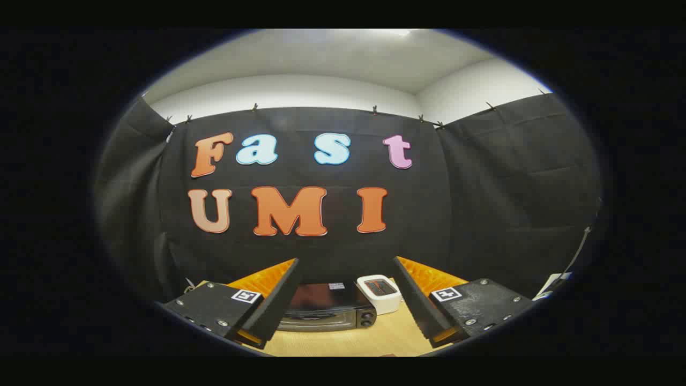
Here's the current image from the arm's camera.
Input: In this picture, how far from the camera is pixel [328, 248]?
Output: 83.3 centimeters
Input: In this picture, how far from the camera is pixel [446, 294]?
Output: 7.0 centimeters
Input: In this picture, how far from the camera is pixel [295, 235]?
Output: 80.2 centimeters
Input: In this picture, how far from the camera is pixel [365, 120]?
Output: 92.5 centimeters
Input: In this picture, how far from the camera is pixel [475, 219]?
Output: 84.3 centimeters
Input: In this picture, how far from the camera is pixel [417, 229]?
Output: 95.8 centimeters
